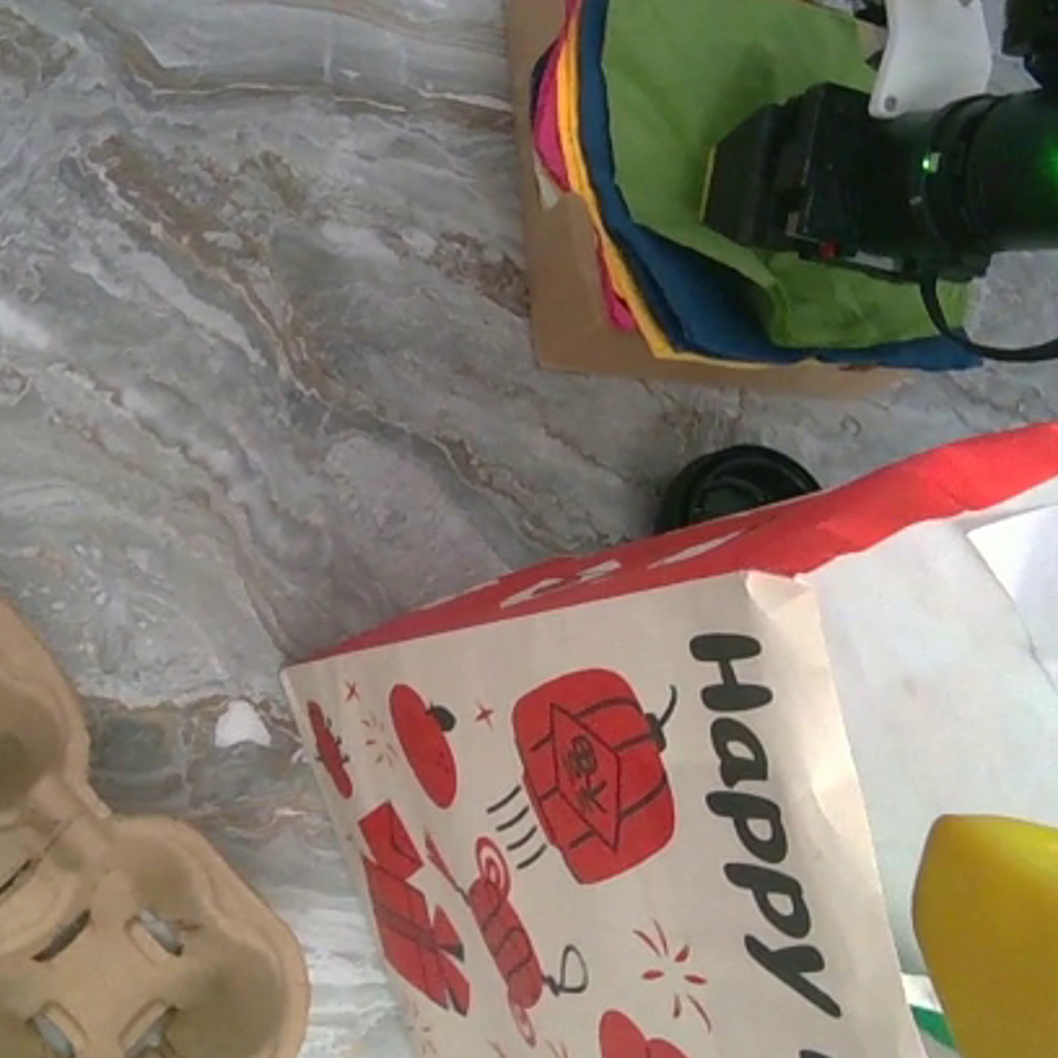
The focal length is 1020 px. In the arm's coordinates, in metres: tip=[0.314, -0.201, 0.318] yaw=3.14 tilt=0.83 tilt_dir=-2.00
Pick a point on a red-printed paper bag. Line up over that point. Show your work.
Red-printed paper bag: at (589, 768)
Spot straight below the gripper: (64, 825)
Error right in the picture ≈ 0.094 m
Error up in the picture ≈ 0.014 m
Picture right, in the arm's axes = (cos(yaw), sin(yaw)) = (cos(3.14), sin(3.14)) = (-1.000, 0.002)
Picture up, in the arm's axes = (-sin(yaw), cos(yaw)) = (-0.002, -1.000)
Move = error right · picture right + error up · picture up = 0.094 · (-1.000, 0.002) + 0.014 · (-0.002, -1.000) = (-0.094, -0.014) m
Target = tip + move = (0.314, -0.201) + (-0.094, -0.014) = (0.220, -0.215) m
Length of the move = √((-0.094)² + (-0.014)²) = 0.095 m
Lined up before moving (within 0.02 m)? 0.095 ≥ 0.02, so no
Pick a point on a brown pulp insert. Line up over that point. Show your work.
Brown pulp insert: at (105, 973)
Spot straight below the gripper: (64, 825)
Error right in the picture ≈ 0.022 m
Error up in the picture ≈ -0.050 m
Picture right, in the arm's axes = (cos(yaw), sin(yaw)) = (cos(3.14), sin(3.14)) = (-1.000, 0.002)
Picture up, in the arm's axes = (-sin(yaw), cos(yaw)) = (-0.002, -1.000)
Move = error right · picture right + error up · picture up = 0.022 · (-1.000, 0.002) + (-0.050) · (-0.002, -1.000) = (-0.022, 0.050) m
Target = tip + move = (0.314, -0.201) + (-0.022, 0.050) = (0.292, -0.151) m
Length of the move = √((-0.022)² + 0.050²) = 0.055 m
Lined up before moving (within 0.02 m)? 0.055 ≥ 0.02, so no
